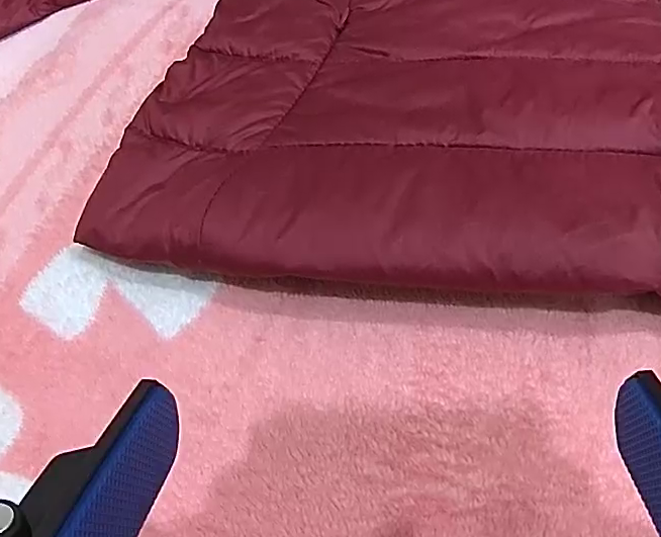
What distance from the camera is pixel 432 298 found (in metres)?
0.222

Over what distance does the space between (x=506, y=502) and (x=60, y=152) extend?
276 mm

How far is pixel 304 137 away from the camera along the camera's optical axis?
24.8cm

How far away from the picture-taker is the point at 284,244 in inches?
8.54

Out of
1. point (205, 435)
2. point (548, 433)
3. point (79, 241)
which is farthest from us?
point (79, 241)

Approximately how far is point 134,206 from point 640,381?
20.6cm

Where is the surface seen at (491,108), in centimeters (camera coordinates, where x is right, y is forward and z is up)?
(6.1, 22.7, 6.1)

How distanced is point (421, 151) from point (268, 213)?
60 millimetres

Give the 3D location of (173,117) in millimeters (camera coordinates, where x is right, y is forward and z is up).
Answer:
(-73, 276, 68)

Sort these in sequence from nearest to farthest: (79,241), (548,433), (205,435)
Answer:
(548,433)
(205,435)
(79,241)

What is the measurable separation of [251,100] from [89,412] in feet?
0.492

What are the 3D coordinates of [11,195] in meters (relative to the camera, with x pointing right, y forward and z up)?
(-0.172, 0.304, 0.036)

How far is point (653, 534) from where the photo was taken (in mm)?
161

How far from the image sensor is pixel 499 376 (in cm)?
20.1

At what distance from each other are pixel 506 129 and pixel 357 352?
3.82 inches

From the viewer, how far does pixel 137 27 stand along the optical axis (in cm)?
36.6

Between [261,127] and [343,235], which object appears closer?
[343,235]

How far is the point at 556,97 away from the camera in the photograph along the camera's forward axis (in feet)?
0.730

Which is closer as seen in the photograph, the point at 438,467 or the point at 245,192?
the point at 438,467

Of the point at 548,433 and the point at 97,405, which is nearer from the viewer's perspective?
the point at 548,433

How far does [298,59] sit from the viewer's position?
11.44 inches

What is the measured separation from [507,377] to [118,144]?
222 mm

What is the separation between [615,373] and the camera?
19.2 cm
